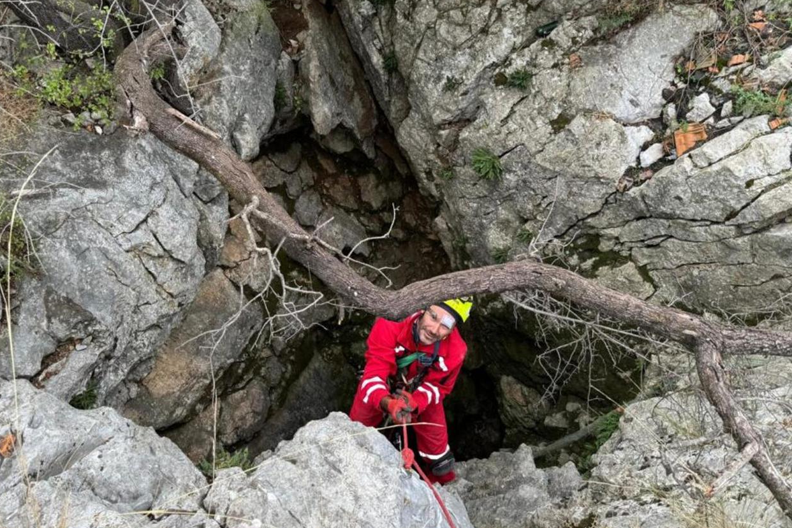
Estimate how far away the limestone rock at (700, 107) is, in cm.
528.9
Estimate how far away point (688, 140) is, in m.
5.293
